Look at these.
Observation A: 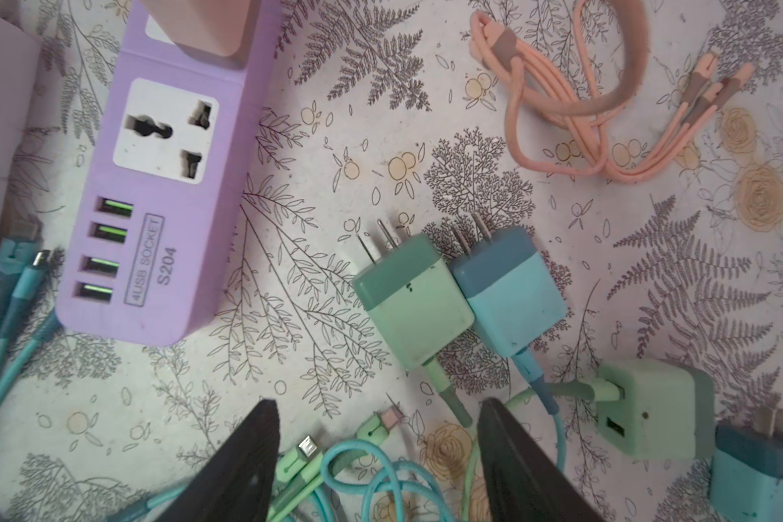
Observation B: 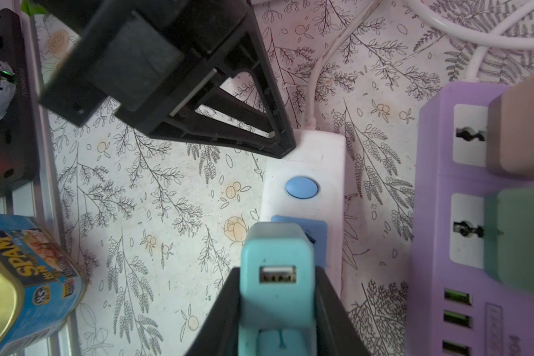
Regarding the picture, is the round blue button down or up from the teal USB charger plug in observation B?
up
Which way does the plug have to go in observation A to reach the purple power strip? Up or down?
up
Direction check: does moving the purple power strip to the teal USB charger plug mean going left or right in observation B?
left
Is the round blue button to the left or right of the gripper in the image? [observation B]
right
